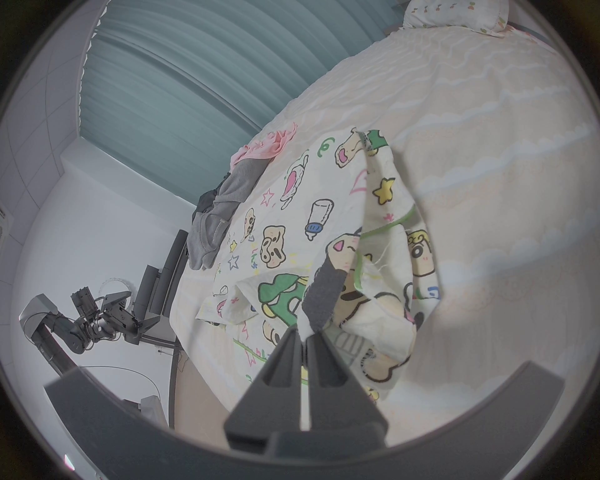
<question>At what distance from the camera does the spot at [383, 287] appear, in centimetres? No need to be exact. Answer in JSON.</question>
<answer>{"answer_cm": 8}</answer>
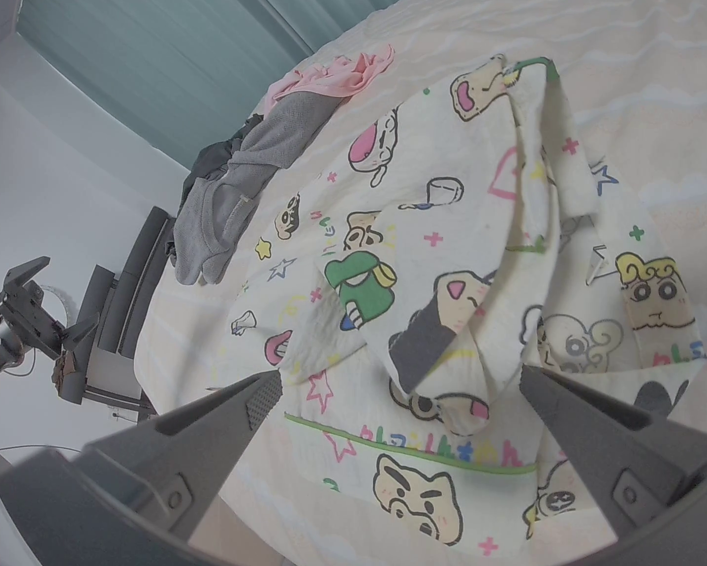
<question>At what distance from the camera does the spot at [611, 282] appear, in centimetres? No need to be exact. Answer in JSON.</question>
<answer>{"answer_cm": 8}</answer>
